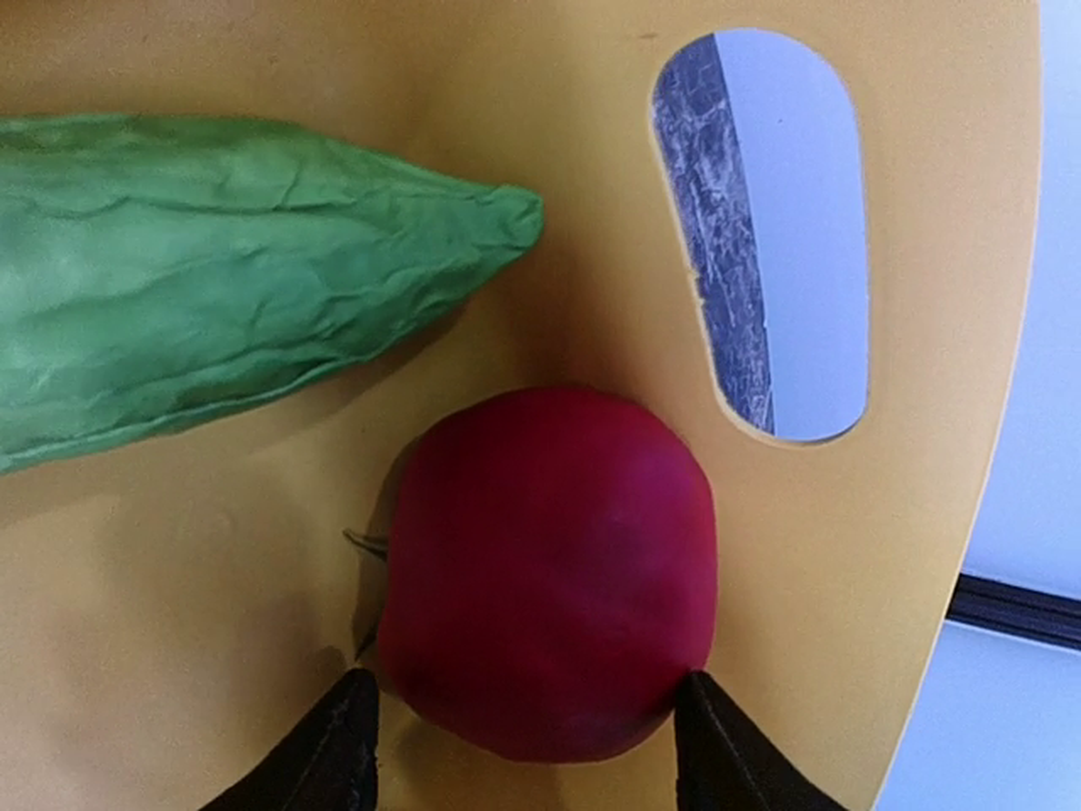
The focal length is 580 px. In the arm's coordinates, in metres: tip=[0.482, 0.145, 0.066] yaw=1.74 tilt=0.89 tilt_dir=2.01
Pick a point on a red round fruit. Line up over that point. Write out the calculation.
Red round fruit: pixel (549, 612)
Spot straight below the gripper: (527, 700)
Gap right in the picture ~ 0.001 m
Gap up in the picture ~ 0.020 m
Picture right, in the arm's axes = (cos(yaw), sin(yaw)) = (cos(1.74), sin(1.74)) = (-0.168, 0.986)
Picture up, in the arm's axes = (-sin(yaw), cos(yaw)) = (-0.986, -0.168)
Move = gap right * picture right + gap up * picture up = 0.001 * (-0.168, 0.986) + 0.020 * (-0.986, -0.168) = (-0.020, -0.002) m
New position = tip + move = (0.482, 0.145) + (-0.020, -0.002) = (0.462, 0.143) m
Distance to move = sqrt((-0.020)**2 + (-0.002)**2) = 0.02010 m
Lined up to begin with (within 0.02 m)? 0.02010 >= 0.02, so no
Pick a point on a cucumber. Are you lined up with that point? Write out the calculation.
Cucumber: pixel (200, 266)
Spot straight below the gripper: (527, 700)
Gap right in the picture ~ -0.040 m
Gap up in the picture ~ 0.075 m
Picture right, in the arm's axes = (cos(yaw), sin(yaw)) = (cos(1.74), sin(1.74)) = (-0.168, 0.986)
Picture up, in the arm's axes = (-sin(yaw), cos(yaw)) = (-0.986, -0.168)
Move = gap right * picture right + gap up * picture up = -0.040 * (-0.168, 0.986) + 0.075 * (-0.986, -0.168) = (-0.067, -0.052) m
New position = tip + move = (0.482, 0.145) + (-0.067, -0.052) = (0.415, 0.093) m
Distance to move = sqrt((-0.067)**2 + (-0.052)**2) = 0.085 m
Lined up (within 0.02 m)? 0.085 >= 0.02, so no
